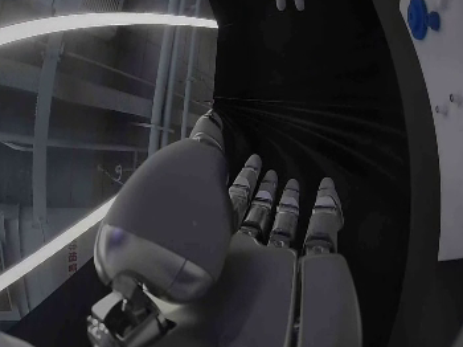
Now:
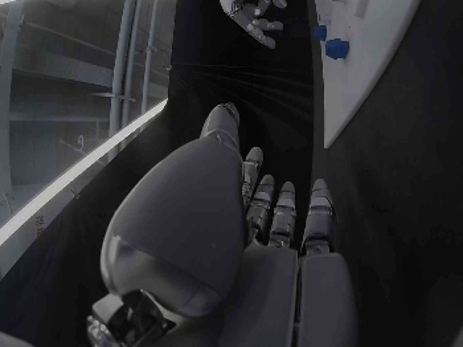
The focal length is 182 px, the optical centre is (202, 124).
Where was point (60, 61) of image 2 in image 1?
[99, 91]
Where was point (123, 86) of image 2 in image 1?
[162, 117]
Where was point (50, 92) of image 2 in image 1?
[90, 121]
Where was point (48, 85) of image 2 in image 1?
[87, 114]
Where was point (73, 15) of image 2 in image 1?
[112, 46]
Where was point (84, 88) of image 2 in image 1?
[123, 118]
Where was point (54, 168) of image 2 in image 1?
[91, 195]
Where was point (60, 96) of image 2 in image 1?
[99, 125]
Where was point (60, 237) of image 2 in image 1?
[94, 282]
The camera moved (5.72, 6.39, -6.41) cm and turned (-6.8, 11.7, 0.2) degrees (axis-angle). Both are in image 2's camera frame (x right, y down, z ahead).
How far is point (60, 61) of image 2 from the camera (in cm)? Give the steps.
In image 1: (99, 91)
Lens distortion: too large to triangulate
Estimated depth ~ 163.8 cm
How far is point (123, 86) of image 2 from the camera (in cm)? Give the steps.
In image 1: (162, 117)
Lens distortion: too large to triangulate
Estimated depth ~ 241.2 cm
